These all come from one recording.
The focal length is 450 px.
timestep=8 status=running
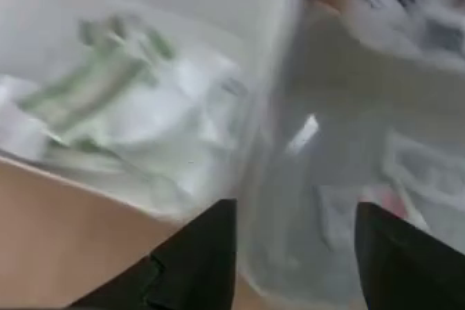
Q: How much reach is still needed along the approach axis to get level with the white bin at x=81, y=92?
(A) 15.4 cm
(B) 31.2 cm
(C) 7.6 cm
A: (A)
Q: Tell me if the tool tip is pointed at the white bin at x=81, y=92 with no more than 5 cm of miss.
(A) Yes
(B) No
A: (B)
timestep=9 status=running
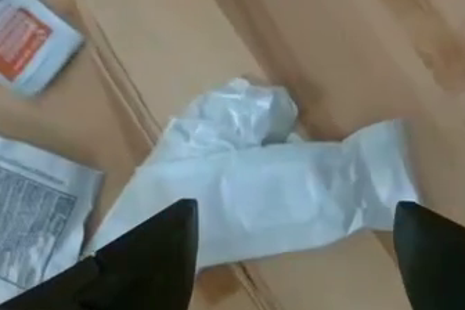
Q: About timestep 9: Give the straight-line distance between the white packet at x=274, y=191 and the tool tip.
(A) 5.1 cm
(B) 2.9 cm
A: (B)
